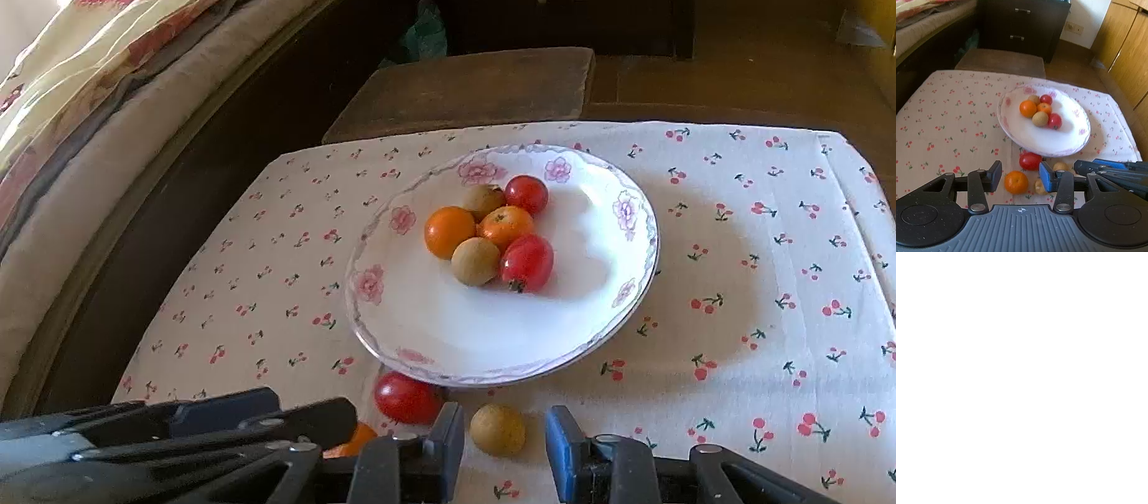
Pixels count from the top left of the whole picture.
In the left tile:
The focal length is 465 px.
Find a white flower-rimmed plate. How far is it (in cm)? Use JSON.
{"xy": [386, 323], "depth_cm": 26.0}
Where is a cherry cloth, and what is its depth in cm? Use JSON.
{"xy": [776, 272], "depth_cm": 24.2}
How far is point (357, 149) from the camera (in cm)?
41.6
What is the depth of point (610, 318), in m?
0.216
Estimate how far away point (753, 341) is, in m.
0.222
